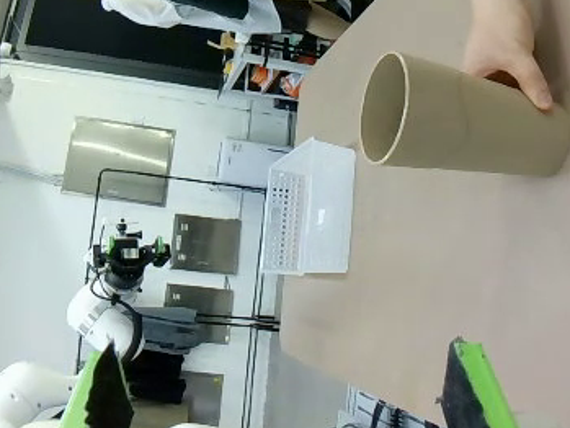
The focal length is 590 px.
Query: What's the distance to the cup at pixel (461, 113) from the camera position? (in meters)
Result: Approx. 0.403 m.
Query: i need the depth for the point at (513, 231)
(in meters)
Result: Approx. 0.508 m.
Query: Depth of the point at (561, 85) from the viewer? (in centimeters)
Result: Approx. 45.6 cm.
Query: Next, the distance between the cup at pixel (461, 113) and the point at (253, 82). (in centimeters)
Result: Approx. 330.9 cm.
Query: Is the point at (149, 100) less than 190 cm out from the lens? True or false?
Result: False.
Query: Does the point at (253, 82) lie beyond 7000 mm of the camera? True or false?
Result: False.
